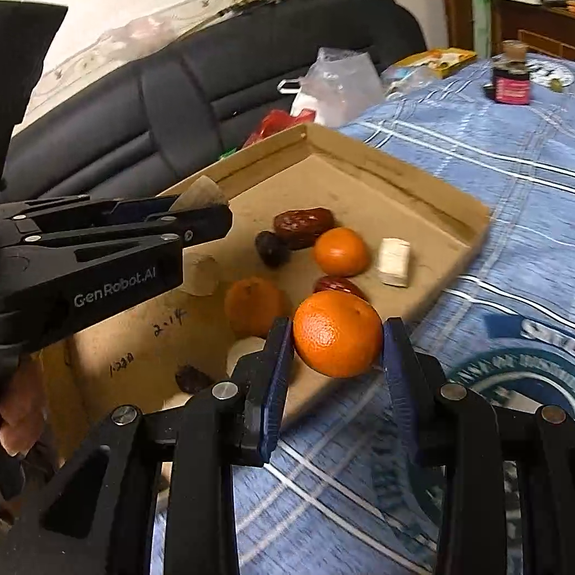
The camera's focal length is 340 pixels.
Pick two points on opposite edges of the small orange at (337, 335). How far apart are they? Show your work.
Real size ~ 3.1 cm
Endpoints: (337, 291), (337, 377)
Size in the image = 377 - 291 = 86 px
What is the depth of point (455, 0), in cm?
111.7
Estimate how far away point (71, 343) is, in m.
0.199
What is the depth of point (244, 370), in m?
0.087
